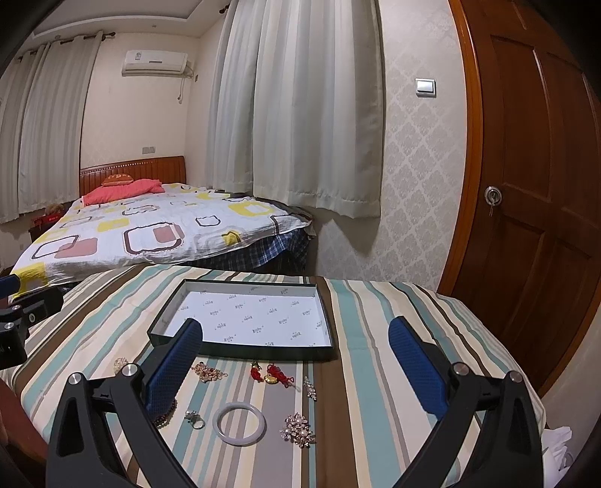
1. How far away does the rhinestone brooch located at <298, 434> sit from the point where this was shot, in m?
0.232
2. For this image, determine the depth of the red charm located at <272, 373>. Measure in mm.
328
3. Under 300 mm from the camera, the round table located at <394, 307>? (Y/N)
N.
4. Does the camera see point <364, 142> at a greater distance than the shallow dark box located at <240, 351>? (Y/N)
Y.
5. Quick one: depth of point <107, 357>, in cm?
28.6
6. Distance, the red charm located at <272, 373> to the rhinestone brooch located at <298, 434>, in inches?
4.5
